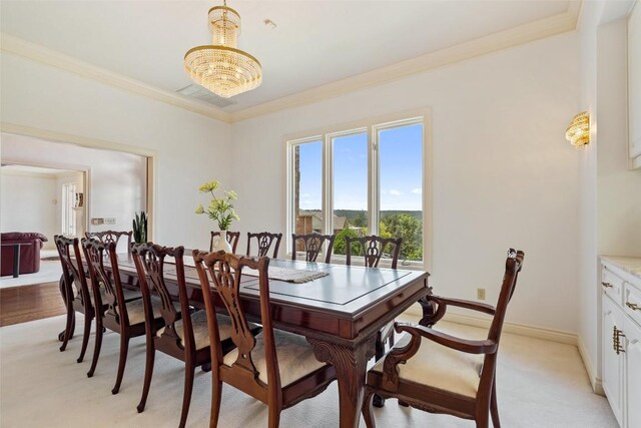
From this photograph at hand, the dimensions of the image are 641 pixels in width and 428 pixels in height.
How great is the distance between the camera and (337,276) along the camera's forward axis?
6.91 feet

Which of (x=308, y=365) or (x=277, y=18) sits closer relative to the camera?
(x=308, y=365)

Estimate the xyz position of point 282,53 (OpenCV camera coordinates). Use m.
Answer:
(-0.42, -1.78, 3.38)

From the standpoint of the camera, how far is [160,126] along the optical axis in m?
4.41

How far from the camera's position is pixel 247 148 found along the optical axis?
16.9ft

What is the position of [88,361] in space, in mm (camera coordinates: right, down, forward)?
(-1891, 1201, 2486)

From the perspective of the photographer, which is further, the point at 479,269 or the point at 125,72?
the point at 125,72

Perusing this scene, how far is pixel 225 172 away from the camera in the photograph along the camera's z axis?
17.3ft

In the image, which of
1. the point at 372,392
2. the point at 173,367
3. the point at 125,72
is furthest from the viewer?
the point at 125,72

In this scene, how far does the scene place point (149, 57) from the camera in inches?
137

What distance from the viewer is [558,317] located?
281cm

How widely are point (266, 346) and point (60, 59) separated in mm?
4096

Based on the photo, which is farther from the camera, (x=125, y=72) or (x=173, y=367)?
(x=125, y=72)

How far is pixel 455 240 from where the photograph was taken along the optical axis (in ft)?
10.9

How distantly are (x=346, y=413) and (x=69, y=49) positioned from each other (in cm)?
433

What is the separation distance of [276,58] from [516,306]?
364 centimetres

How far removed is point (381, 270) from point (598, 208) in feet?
4.82

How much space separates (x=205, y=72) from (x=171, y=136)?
2638 mm

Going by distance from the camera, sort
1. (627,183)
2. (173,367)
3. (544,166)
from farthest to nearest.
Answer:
1. (544,166)
2. (173,367)
3. (627,183)

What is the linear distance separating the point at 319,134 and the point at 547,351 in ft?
11.4

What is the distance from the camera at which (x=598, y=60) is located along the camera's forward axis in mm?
2031

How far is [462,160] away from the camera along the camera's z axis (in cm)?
328

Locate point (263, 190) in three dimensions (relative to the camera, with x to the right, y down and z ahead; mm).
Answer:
(-913, -372, 4918)
